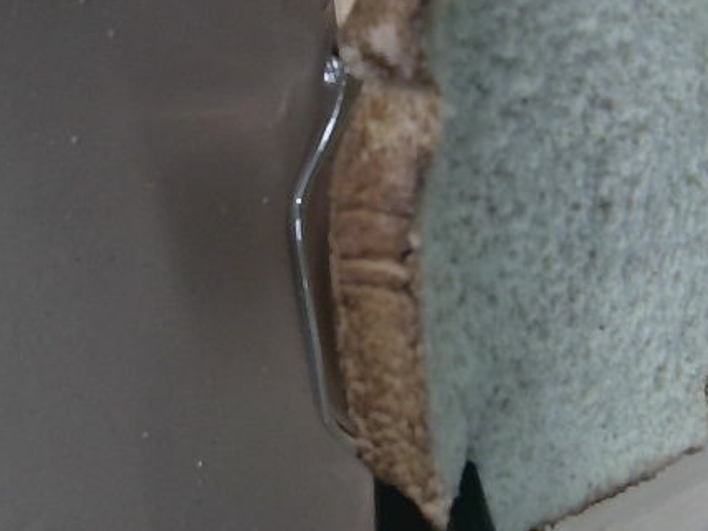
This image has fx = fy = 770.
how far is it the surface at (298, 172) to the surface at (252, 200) 11 millimetres
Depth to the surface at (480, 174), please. 136 millimetres
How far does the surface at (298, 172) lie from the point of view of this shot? 158 millimetres
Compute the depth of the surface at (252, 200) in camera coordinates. 157 millimetres
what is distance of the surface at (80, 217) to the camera 145 millimetres
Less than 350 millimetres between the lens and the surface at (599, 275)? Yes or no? yes
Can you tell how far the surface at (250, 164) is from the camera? 154 millimetres
